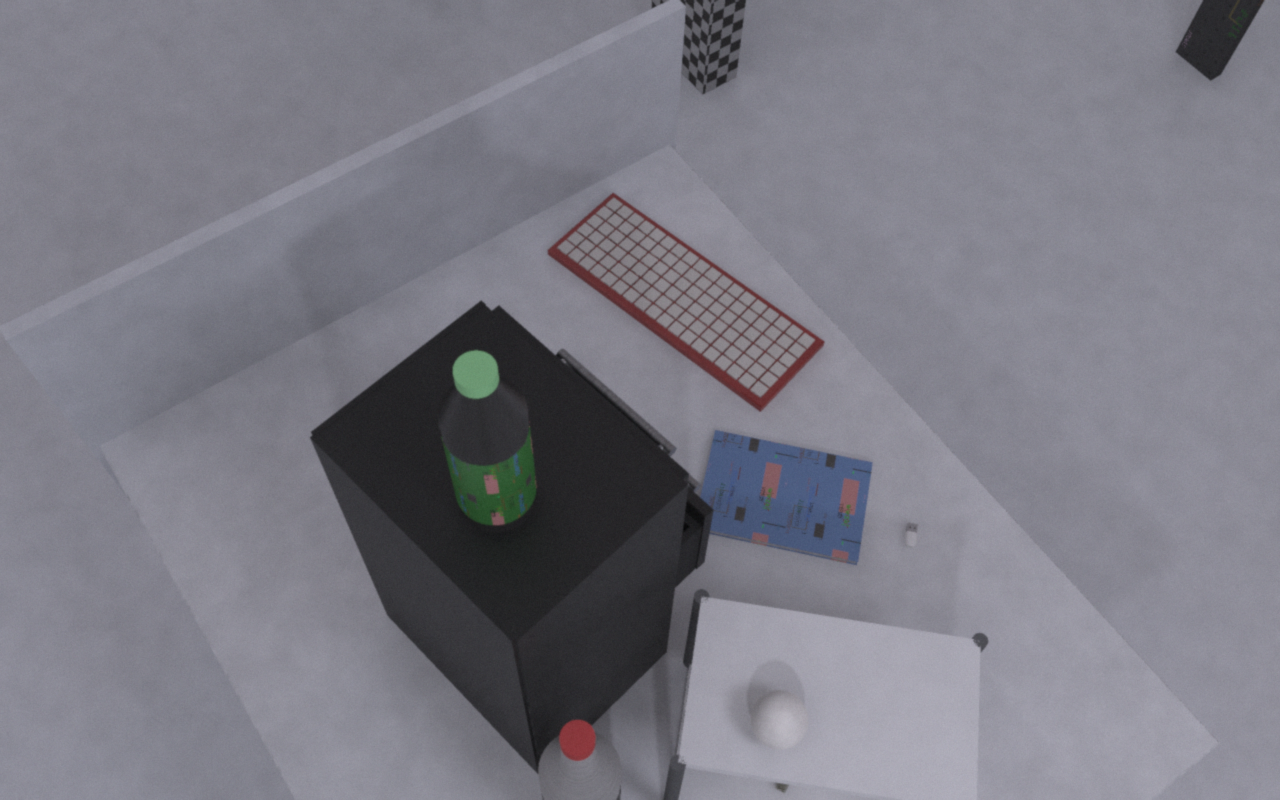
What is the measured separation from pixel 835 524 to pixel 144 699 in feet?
3.822

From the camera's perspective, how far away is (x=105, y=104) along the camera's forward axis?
8.434 feet

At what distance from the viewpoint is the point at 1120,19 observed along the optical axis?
275.9cm

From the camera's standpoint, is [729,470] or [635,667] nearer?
[635,667]

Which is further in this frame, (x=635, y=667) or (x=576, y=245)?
(x=576, y=245)

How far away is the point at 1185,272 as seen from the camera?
2.423 metres

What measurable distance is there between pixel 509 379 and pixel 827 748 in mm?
445

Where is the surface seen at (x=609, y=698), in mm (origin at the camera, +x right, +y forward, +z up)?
(-32, 1333, -316)

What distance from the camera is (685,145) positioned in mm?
2552

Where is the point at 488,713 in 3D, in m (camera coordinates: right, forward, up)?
(-0.158, 1.310, -0.326)

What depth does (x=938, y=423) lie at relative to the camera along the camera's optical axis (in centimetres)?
224.5

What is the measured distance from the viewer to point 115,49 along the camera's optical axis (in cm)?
264.6

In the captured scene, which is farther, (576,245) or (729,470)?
(576,245)

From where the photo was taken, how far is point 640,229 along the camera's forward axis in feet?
5.470

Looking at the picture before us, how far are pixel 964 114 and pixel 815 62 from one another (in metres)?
0.331

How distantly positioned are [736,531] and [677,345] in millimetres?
261

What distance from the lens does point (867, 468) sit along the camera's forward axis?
4.939ft
